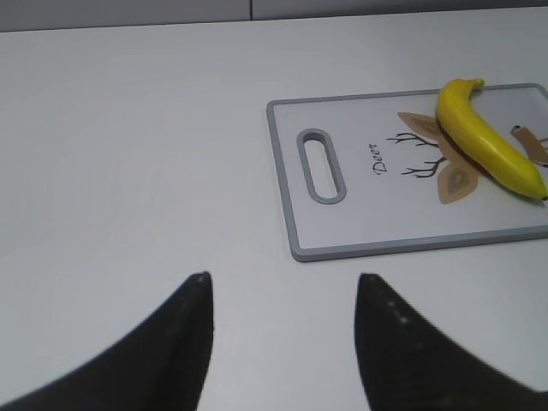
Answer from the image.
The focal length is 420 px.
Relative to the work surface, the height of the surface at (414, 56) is 0 millimetres.
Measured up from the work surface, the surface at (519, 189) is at 21 millimetres.
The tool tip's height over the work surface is 224 millimetres.
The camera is 337 millimetres above the work surface.
